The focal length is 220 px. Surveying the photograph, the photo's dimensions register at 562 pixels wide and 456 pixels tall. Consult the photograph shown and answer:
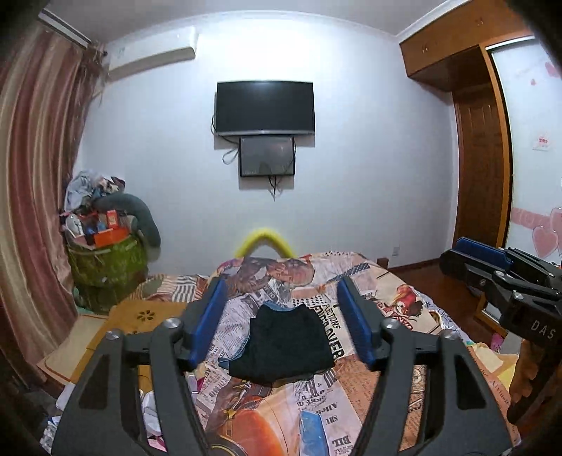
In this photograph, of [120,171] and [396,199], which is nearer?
[120,171]

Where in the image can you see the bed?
(388, 312)

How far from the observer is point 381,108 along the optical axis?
1.59 metres

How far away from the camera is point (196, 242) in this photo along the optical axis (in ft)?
5.37

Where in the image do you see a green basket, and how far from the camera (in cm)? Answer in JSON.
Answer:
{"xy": [105, 267], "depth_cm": 109.9}

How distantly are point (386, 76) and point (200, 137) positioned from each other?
1.80 m

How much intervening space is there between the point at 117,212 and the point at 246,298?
1.20m

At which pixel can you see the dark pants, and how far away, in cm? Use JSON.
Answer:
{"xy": [286, 346], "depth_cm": 51.2}

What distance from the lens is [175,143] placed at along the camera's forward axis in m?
1.44

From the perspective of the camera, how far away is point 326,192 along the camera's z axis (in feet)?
5.56

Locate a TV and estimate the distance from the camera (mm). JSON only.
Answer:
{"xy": [265, 107], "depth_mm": 1410}

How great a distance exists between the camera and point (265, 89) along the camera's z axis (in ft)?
4.51

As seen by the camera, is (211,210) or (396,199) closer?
(211,210)

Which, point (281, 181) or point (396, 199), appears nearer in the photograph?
point (281, 181)

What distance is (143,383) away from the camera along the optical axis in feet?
1.22

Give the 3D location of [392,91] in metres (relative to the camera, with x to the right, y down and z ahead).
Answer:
(1.061, -1.295, 1.556)

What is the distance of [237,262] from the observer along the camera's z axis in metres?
0.94

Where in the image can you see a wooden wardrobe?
(481, 140)

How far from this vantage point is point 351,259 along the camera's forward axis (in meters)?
0.92

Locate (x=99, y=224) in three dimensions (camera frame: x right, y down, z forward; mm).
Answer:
(-1325, -17, 1157)

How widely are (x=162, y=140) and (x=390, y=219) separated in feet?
6.88

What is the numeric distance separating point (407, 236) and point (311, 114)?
150.1cm

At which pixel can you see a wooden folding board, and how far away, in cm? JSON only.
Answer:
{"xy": [124, 315], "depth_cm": 63.3}
